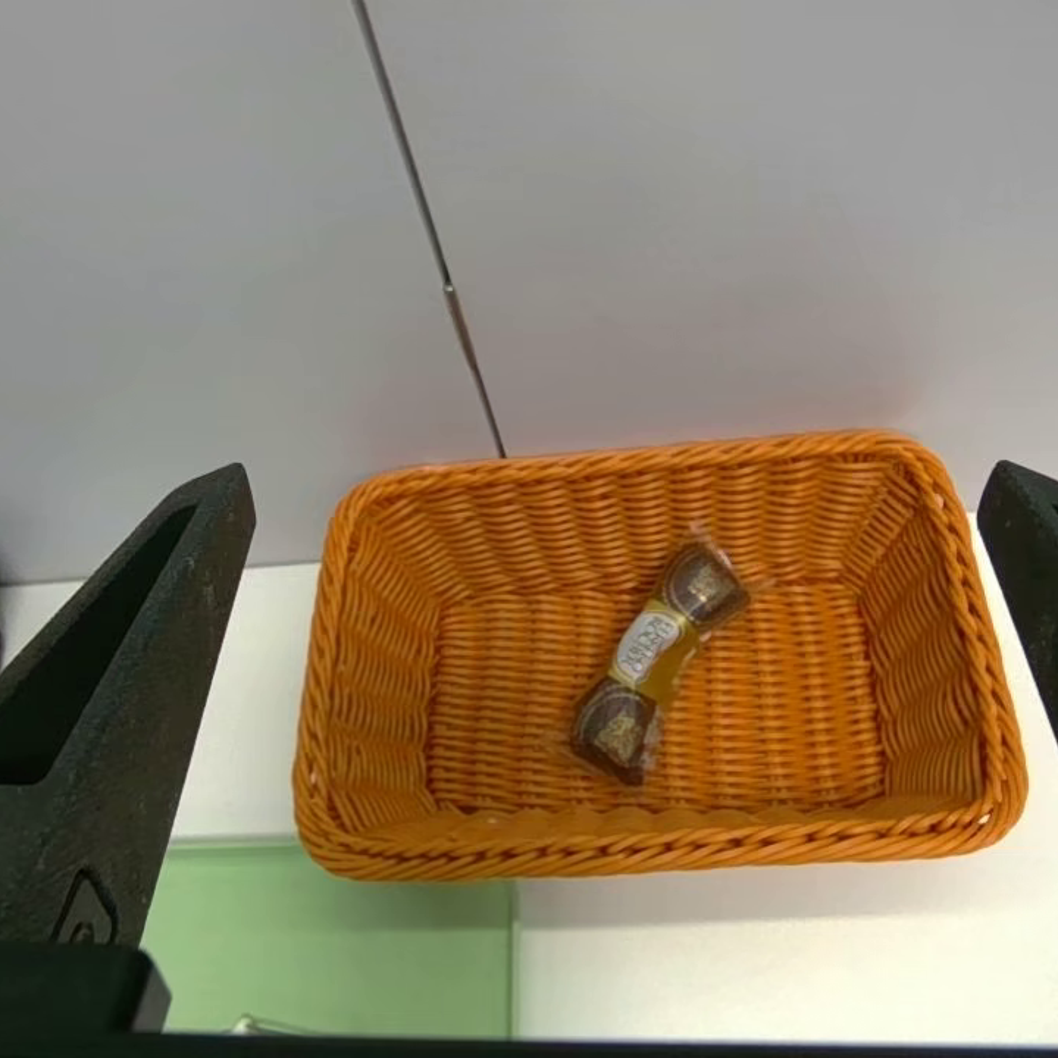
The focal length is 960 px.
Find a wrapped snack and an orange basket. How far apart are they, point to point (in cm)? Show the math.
Wrapped snack: at (656, 659), depth ≈ 44.6 cm
Orange basket: at (376, 678), depth ≈ 46.4 cm
Difference in the image plane ≈ 13.4 cm
Depth difference = 46.4 - 44.6 = 1.8 cm
Distance = √(difference in the image plane² + depth difference²) = √(13.4² + 1.8²) = 13.5 cm
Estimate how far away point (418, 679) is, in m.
0.49
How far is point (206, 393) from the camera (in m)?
0.44
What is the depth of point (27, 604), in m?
0.58
